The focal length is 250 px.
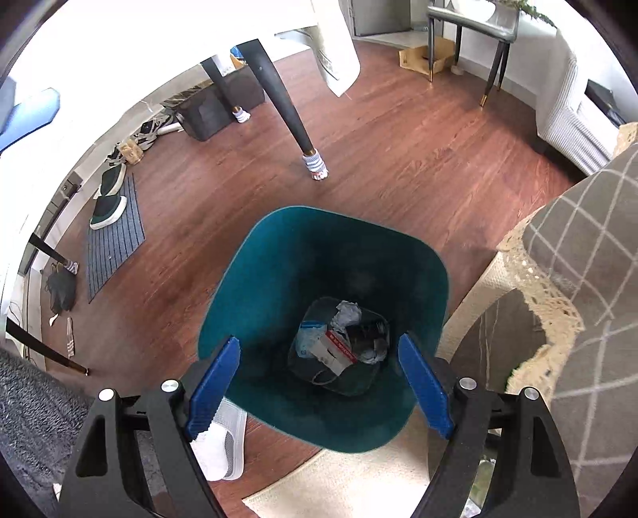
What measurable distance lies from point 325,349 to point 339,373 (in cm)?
5.3

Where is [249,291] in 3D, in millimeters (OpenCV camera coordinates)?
(-88, 30, 304)

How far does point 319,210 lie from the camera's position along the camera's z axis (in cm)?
26.4

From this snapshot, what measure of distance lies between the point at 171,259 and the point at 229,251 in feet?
0.687

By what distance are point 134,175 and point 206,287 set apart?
34.64 inches

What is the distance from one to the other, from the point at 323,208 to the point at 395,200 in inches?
7.51

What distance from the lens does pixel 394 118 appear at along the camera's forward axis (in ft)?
2.451

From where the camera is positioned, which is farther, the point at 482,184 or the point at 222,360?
the point at 482,184

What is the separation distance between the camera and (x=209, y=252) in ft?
2.036

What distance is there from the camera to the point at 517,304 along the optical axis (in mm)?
318

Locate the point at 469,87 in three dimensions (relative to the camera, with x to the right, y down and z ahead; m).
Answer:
(0.800, -0.960, 0.838)

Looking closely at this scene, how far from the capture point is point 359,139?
71.4 centimetres

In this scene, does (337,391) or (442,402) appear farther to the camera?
(337,391)

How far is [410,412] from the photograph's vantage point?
0.173 m

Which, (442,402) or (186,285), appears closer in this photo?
(442,402)

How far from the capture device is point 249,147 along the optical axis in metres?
0.780

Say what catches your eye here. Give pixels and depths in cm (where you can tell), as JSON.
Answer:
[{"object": "teal bin", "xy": [319, 255], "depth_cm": 36.8}, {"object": "dark counter leg", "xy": [287, 116], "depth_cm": 47.0}, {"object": "white slipper", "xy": [219, 442], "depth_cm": 37.0}, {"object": "trash", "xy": [343, 339], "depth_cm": 44.2}, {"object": "pale rug", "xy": [359, 478]}, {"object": "lace hem", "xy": [564, 309]}]

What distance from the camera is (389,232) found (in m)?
0.246
